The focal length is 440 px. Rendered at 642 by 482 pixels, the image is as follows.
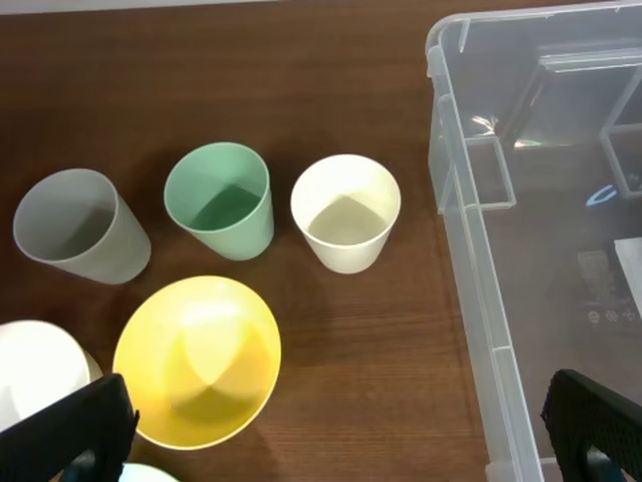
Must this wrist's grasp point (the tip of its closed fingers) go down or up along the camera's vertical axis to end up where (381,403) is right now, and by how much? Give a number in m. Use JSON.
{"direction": "down", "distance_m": 0.091}

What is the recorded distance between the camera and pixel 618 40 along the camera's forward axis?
1.026ft

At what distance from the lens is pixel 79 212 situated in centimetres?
36.3

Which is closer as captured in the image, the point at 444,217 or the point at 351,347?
the point at 351,347

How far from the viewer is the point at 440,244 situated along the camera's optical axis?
14.94 inches

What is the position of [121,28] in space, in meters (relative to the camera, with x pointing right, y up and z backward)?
(-0.236, 0.252, -0.525)

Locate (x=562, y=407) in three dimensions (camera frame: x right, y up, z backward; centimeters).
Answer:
(5.0, -3.5, -8.7)

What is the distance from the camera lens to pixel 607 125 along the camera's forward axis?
393 mm

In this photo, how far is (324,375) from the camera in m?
0.343

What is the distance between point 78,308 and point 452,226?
32.6 centimetres

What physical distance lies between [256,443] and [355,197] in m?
0.208

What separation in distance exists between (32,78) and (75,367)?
0.347m

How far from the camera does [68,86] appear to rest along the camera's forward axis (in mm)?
494

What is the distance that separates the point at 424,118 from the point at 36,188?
1.128 feet

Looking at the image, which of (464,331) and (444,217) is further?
(444,217)

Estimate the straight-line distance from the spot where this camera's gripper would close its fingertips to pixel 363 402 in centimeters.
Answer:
25.5

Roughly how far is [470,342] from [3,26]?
2.097 ft

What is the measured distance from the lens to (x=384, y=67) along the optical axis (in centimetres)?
46.8

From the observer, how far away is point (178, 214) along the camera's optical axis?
0.332 m

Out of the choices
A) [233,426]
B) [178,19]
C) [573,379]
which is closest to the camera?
[573,379]

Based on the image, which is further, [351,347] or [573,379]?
[351,347]

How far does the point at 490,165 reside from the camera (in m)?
0.407

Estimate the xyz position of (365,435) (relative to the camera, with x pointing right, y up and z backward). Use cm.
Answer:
(3.4, -14.6, -32.2)

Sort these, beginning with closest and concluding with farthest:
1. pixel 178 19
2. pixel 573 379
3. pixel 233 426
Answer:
pixel 573 379, pixel 233 426, pixel 178 19

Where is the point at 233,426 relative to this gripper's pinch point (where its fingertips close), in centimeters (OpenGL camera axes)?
(-6.6, -9.8, -21.7)

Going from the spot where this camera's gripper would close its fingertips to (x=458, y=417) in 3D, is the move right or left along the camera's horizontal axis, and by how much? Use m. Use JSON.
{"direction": "right", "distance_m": 0.100}
